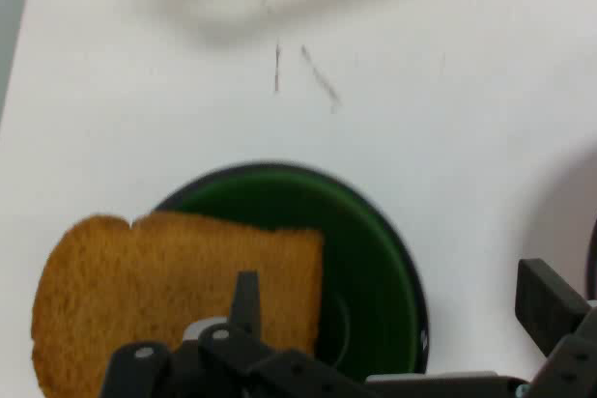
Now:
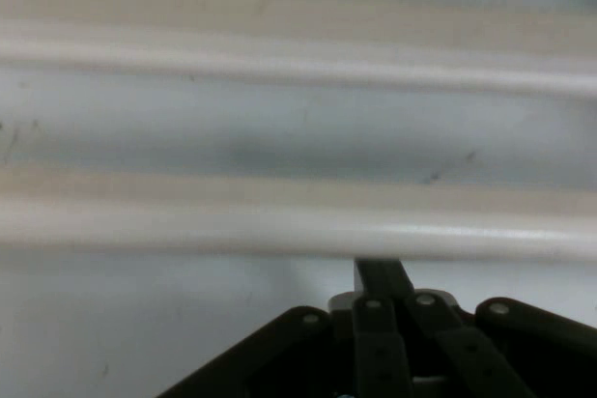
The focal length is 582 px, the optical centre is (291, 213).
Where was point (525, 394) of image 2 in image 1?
on the gripper
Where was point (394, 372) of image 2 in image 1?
on the gripper
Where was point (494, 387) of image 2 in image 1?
on the gripper
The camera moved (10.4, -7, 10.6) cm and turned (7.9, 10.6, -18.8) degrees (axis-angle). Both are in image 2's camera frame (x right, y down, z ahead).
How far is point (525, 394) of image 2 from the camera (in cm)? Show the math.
Match in image 1: it moves with the camera, so can't triangulate
Estimated depth ≈ 10.1 cm
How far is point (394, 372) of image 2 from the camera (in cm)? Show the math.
Match in image 1: it moves with the camera, so can't triangulate
Estimated depth ≈ 11.0 cm
